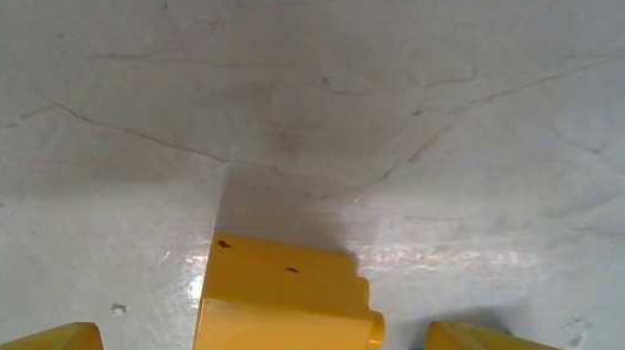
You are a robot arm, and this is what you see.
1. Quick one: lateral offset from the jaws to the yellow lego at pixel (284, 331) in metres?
Right: 0.005 metres.
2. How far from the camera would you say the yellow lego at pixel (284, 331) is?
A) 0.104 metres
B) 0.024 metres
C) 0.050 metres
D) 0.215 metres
A)
